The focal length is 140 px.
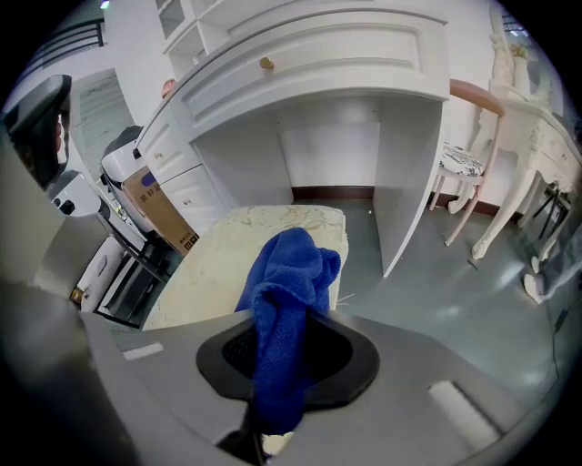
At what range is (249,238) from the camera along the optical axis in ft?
0.632

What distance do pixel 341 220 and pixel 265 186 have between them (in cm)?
59.2

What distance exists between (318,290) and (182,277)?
19.9 cm

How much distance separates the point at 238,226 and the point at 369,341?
0.723 ft

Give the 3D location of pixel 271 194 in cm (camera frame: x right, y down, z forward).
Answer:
(-11.2, -24.0, 76.8)

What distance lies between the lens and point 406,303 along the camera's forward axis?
417 millimetres

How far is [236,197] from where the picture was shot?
1.715 feet

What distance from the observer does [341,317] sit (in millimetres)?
78

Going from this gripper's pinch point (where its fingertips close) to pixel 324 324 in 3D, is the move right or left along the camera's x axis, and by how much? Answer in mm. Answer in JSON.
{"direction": "right", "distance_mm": 27}

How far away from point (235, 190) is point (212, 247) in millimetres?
381

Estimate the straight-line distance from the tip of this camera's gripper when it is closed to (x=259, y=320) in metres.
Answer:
0.033

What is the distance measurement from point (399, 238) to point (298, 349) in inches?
18.48

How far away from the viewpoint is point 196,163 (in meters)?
0.356

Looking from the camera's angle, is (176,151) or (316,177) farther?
(316,177)

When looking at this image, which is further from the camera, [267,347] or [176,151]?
[176,151]

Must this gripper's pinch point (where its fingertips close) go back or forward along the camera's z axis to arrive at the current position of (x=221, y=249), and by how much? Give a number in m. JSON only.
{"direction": "forward", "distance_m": 0.083}

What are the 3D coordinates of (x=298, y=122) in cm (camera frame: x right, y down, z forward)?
(4.5, -66.0, 66.6)

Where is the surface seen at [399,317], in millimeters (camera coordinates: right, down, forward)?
(410, 306, 394)

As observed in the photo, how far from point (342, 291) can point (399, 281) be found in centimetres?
25.6

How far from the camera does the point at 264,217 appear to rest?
0.721 ft

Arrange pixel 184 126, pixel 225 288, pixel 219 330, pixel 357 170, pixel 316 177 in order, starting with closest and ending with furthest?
pixel 219 330 → pixel 225 288 → pixel 184 126 → pixel 357 170 → pixel 316 177

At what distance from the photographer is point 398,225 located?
396mm

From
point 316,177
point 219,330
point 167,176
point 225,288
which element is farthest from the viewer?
point 316,177

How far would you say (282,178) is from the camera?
0.869m

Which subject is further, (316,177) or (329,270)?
(316,177)

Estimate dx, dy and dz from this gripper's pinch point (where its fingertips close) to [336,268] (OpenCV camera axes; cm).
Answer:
(4.6, -2.5, 0.7)

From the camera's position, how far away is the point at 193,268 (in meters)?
0.178
